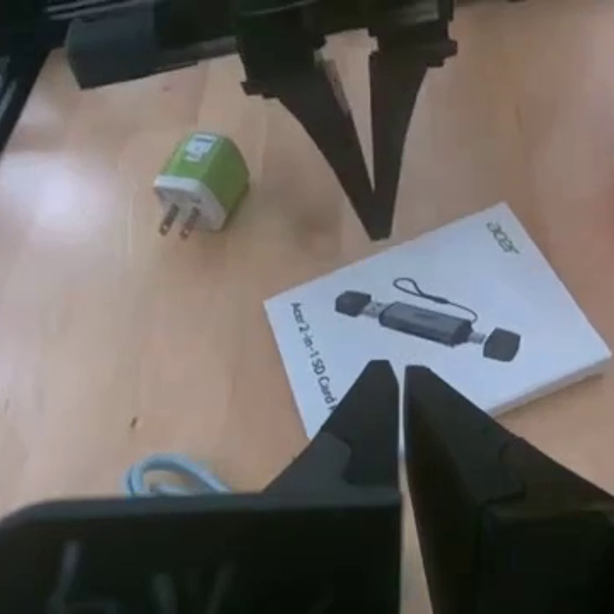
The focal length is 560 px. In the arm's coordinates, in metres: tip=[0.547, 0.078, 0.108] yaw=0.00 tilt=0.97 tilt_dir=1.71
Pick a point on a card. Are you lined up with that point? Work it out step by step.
Card: at (439, 333)
Going straight down, the gripper lands at: (453, 530)
Error right in the picture ≈ 0.002 m
Error up in the picture ≈ 0.069 m
Picture right, in the arm's axes = (cos(yaw), sin(yaw)) = (cos(0.00), sin(0.00)) = (1.000, 0.000)
Picture up, in the arm's axes = (-sin(yaw), cos(yaw)) = (0.000, 1.000)
Move = error right · picture right + error up · picture up = 0.002 · (1.000, 0.000) + 0.069 · (0.000, 1.000) = (0.002, 0.069) m
Target = tip + move = (0.547, 0.078) + (0.002, 0.069) = (0.549, 0.147) m
Length of the move = √(0.002² + 0.069²) = 0.069 m
Lined up (within 0.02 m)? 0.069 ≥ 0.02, so no
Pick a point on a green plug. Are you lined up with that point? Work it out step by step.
Green plug: at (198, 179)
Going straight down, the gripper lands at: (453, 530)
Error right in the picture ≈ -0.106 m
Error up in the picture ≈ 0.155 m
Picture right, in the arm's axes = (cos(yaw), sin(yaw)) = (cos(0.00), sin(0.00)) = (1.000, 0.000)
Picture up, in the arm's axes = (-sin(yaw), cos(yaw)) = (0.000, 1.000)
Move = error right · picture right + error up · picture up = -0.106 · (1.000, 0.000) + 0.155 · (0.000, 1.000) = (-0.106, 0.155) m
Target = tip + move = (0.547, 0.078) + (-0.106, 0.155) = (0.441, 0.233) m
Length of the move = √((-0.106)² + 0.155²) = 0.188 m
Lined up (within 0.02 m)? 0.188 ≥ 0.02, so no
